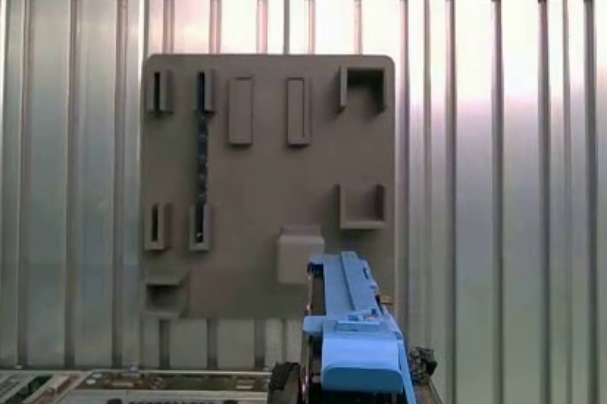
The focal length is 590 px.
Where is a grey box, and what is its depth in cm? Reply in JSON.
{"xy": [300, 168], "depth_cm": 47.7}
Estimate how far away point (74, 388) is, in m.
0.429
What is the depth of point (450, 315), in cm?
48.5
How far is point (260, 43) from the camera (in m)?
0.490
